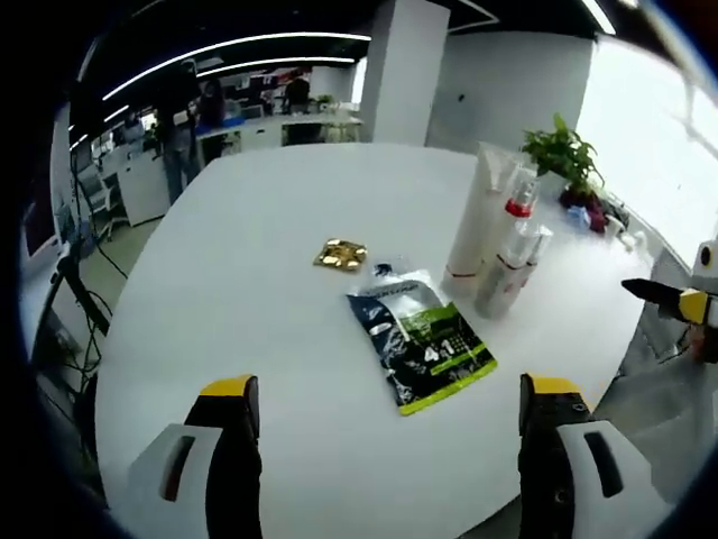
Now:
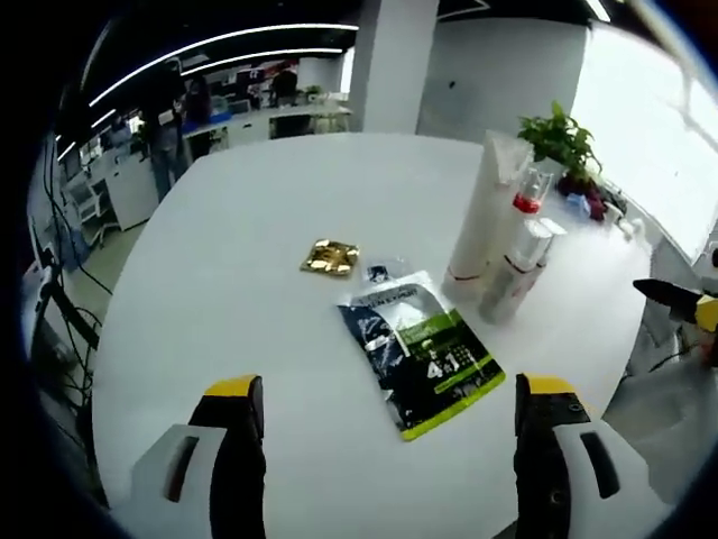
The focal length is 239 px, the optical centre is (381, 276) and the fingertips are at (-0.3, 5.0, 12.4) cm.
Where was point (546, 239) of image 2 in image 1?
[535, 238]
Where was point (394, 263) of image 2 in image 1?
[397, 260]
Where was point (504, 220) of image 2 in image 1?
[497, 224]
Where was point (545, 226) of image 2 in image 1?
[535, 228]
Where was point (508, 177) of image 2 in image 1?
[500, 185]
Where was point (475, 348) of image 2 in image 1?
[469, 338]
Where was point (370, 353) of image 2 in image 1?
[374, 337]
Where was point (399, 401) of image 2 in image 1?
[399, 379]
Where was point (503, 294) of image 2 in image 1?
[495, 290]
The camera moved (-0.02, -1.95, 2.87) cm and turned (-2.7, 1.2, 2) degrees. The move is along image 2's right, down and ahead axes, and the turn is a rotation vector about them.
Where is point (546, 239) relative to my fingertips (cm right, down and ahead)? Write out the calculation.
In image 1: (535, 238)
Lens distortion: too large to triangulate
Estimated depth: about 17.3 cm
Right of the camera: about 14.7 cm
Down from the camera: about -3.3 cm
Offset = (right, down, depth) - fingertips = (14.7, -3.3, 17.3) - (-0.3, 5.0, 12.4) = (15.0, -8.3, 4.9) cm
If I closed now, would that point be between the fingertips? no
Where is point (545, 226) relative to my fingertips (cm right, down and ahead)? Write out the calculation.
In image 1: (535, 228)
Lens distortion: too large to triangulate
Estimated depth: about 18.4 cm
Right of the camera: about 15.7 cm
Down from the camera: about -4.8 cm
Offset = (right, down, depth) - fingertips = (15.7, -4.8, 18.4) - (-0.3, 5.0, 12.4) = (16.0, -9.8, 6.0) cm
If I closed now, would that point be between the fingertips? no
